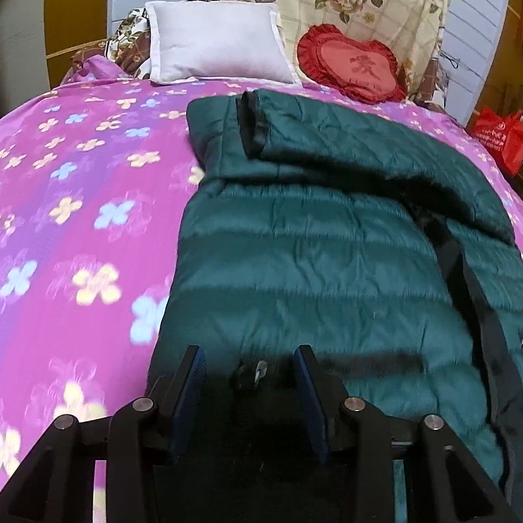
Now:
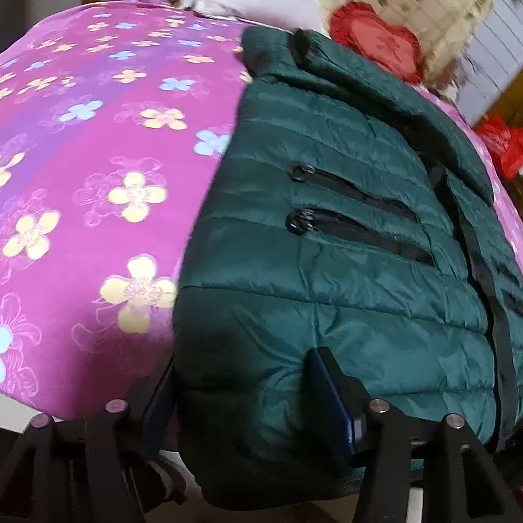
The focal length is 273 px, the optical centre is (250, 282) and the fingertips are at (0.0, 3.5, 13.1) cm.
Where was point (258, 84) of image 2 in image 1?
[199, 201]
